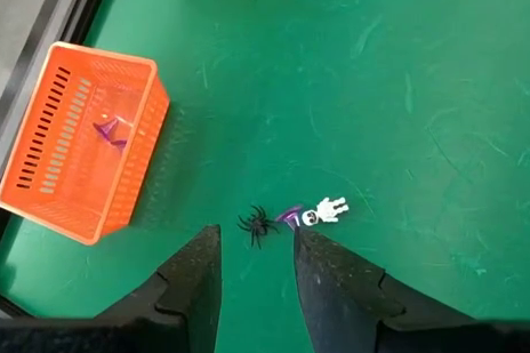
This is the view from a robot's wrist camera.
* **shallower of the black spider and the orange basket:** The black spider.
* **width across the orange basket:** 4.5 inches.
